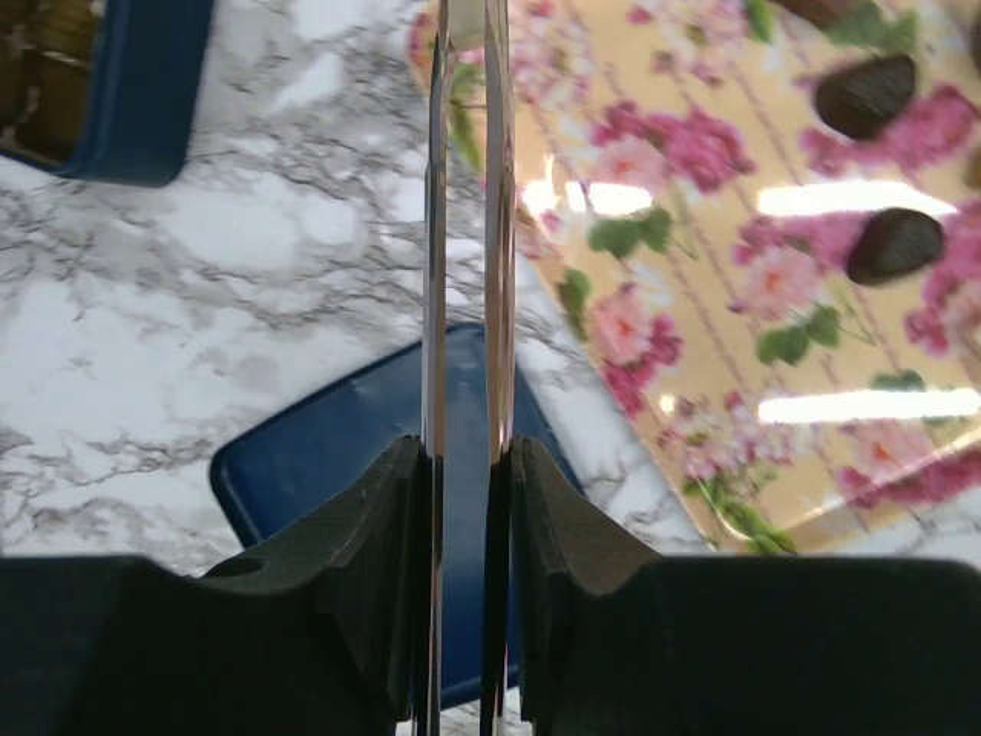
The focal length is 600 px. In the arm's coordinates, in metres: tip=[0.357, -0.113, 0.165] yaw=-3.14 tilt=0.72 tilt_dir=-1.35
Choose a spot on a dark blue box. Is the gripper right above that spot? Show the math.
Dark blue box: pixel (150, 42)
Where the gripper would land: (537, 362)
Error right in the image ≈ -0.163 m
Error up in the image ≈ 0.139 m
Image right, in the arm's axes = (cos(yaw), sin(yaw)) = (cos(-3.14), sin(-3.14)) = (-1.000, -0.002)
Image up, in the arm's axes = (-sin(yaw), cos(yaw)) = (0.002, -1.000)
Move = error right · image right + error up · image up = -0.163 · (-1.000, -0.002) + 0.139 · (0.002, -1.000) = (0.163, -0.139) m
Target = tip + move = (0.357, -0.113) + (0.163, -0.139) = (0.520, -0.252) m
Length of the move = √(0.163² + (-0.139)²) = 0.214 m
Lined up (within 0.02 m)? 0.214 ≥ 0.02, so no
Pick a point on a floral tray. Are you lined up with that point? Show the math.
Floral tray: pixel (802, 402)
Where the gripper would land: (537, 362)
Error right in the image ≈ 0.120 m
Error up in the image ≈ -0.014 m
Image right, in the arm's axes = (cos(yaw), sin(yaw)) = (cos(-3.14), sin(-3.14)) = (-1.000, -0.002)
Image up, in the arm's axes = (-sin(yaw), cos(yaw)) = (0.002, -1.000)
Move = error right · image right + error up · image up = 0.120 · (-1.000, -0.002) + (-0.014) · (0.002, -1.000) = (-0.120, 0.014) m
Target = tip + move = (0.357, -0.113) + (-0.120, 0.014) = (0.237, -0.099) m
Length of the move = √((-0.120)² + 0.014²) = 0.121 m
Lined up (within 0.02 m)? 0.121 ≥ 0.02, so no
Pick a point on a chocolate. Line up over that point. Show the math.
Chocolate: pixel (900, 241)
Where the gripper would land: (537, 362)
Error right in the image ≈ 0.144 m
Error up in the image ≈ 0.056 m
Image right, in the arm's axes = (cos(yaw), sin(yaw)) = (cos(-3.14), sin(-3.14)) = (-1.000, -0.002)
Image up, in the arm's axes = (-sin(yaw), cos(yaw)) = (0.002, -1.000)
Move = error right · image right + error up · image up = 0.144 · (-1.000, -0.002) + 0.056 · (0.002, -1.000) = (-0.144, -0.056) m
Target = tip + move = (0.357, -0.113) + (-0.144, -0.056) = (0.213, -0.169) m
Length of the move = √((-0.144)² + (-0.056)²) = 0.155 m
Already lined up (within 0.02 m)? 0.155 ≥ 0.02, so no
